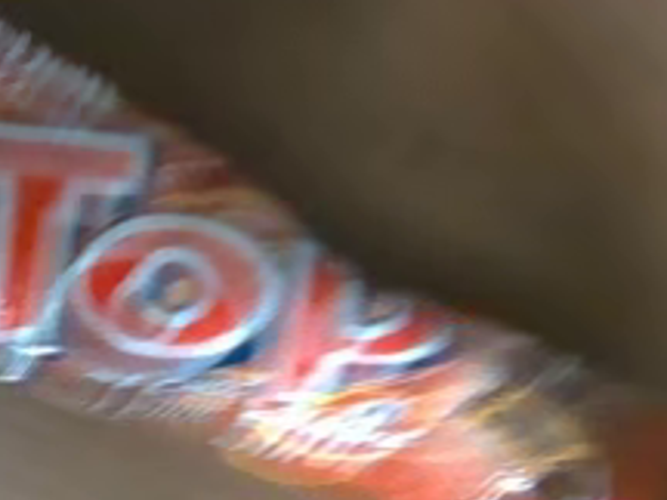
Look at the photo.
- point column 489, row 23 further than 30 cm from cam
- no
